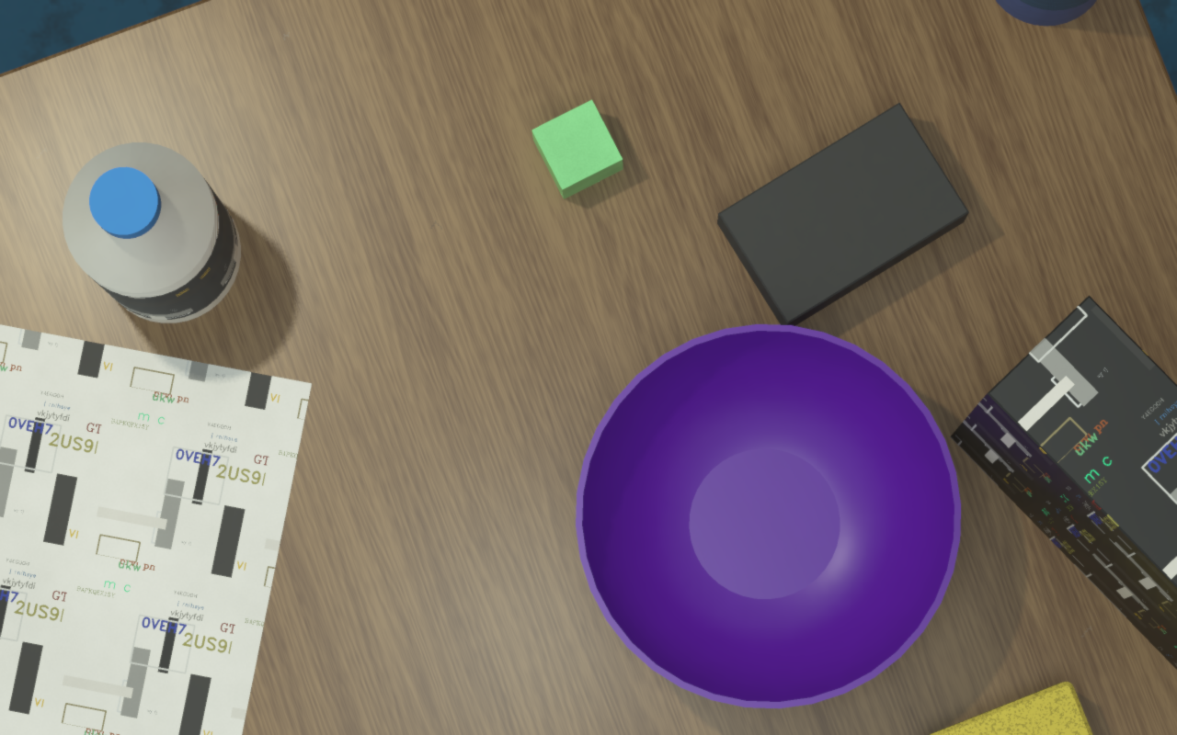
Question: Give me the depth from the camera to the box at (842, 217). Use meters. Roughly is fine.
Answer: approximately 1.9 m

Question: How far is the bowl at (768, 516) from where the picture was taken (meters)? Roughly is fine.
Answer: approximately 1.9 m

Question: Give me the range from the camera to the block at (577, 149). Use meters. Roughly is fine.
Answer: approximately 1.9 m

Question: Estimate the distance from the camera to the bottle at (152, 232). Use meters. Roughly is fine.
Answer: approximately 1.8 m

